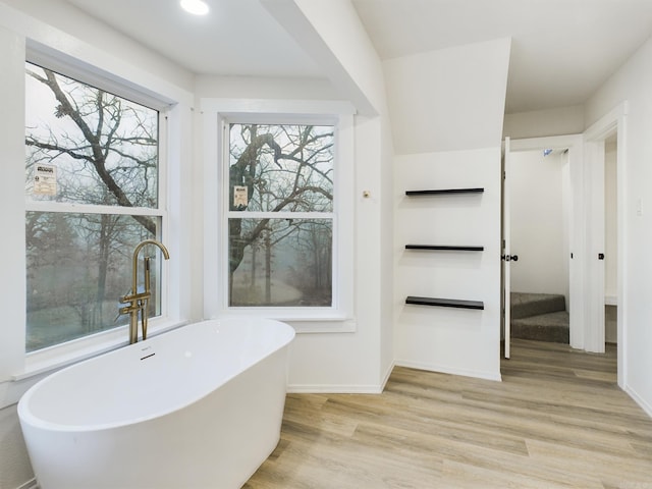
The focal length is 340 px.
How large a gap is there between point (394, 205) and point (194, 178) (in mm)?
1643

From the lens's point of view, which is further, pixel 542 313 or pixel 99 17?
pixel 542 313

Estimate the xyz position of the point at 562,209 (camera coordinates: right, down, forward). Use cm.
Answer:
(307, -46, 436)

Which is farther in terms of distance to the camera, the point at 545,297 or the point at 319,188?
the point at 545,297

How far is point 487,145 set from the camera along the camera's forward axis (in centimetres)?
268

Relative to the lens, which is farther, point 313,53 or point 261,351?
point 261,351

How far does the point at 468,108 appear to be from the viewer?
2.54 meters

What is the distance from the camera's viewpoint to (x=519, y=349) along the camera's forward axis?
11.2 feet

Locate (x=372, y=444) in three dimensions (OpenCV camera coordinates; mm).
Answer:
(258, 1112, 1872)

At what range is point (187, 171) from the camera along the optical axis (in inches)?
94.3

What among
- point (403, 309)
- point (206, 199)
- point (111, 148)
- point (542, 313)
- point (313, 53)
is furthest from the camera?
point (542, 313)

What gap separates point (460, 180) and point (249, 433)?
7.78 ft

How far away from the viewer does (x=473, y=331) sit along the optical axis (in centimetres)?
278

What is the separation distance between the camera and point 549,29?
2.06 metres

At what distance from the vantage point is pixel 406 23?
2.03 metres

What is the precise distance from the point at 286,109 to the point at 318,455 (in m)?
2.20

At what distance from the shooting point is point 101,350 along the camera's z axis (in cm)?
181

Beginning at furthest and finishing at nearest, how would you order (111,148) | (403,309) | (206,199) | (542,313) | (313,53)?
(542,313) → (403,309) → (206,199) → (111,148) → (313,53)

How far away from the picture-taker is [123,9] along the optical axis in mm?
1726

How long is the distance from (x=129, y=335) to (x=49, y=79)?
1.39 metres

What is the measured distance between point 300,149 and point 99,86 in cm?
129

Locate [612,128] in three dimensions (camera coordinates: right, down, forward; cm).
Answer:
(234, -94, 275)

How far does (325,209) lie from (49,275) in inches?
67.1
